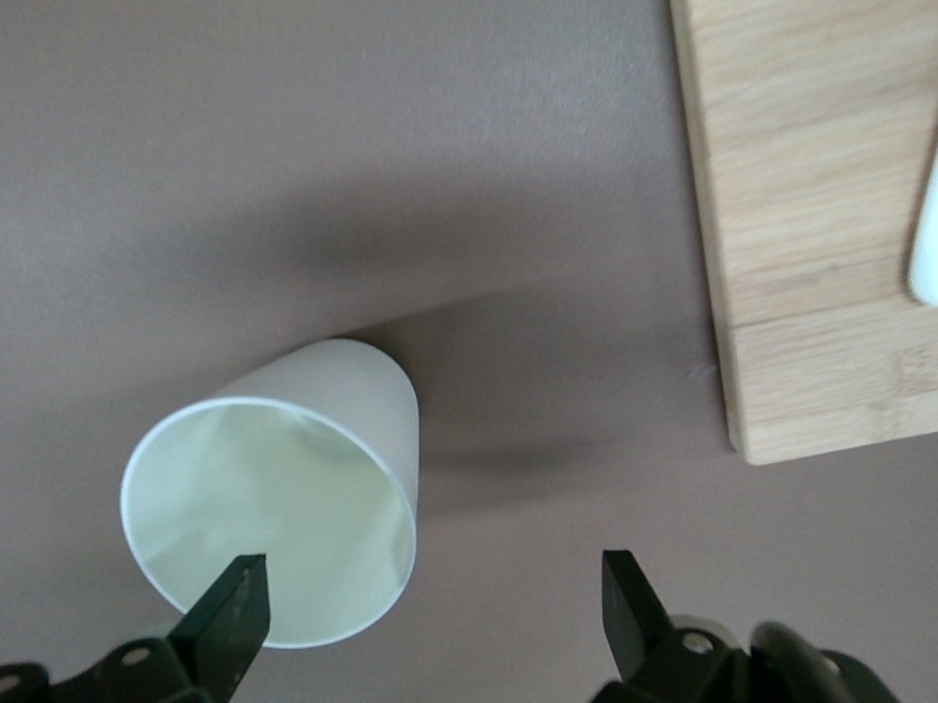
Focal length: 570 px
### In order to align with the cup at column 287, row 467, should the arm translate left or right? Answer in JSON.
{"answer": "left"}

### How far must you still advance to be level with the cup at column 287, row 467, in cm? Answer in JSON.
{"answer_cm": 5}

